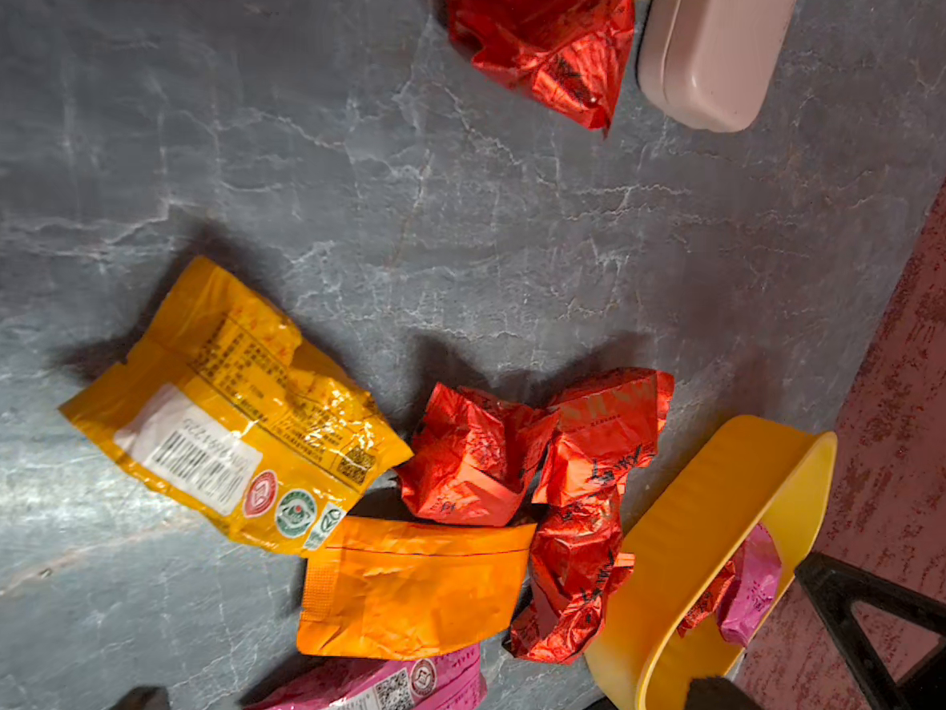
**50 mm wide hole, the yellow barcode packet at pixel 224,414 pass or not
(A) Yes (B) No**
B

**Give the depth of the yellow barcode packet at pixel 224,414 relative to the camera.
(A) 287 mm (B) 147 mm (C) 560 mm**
B

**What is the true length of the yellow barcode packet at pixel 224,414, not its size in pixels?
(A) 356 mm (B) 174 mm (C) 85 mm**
C

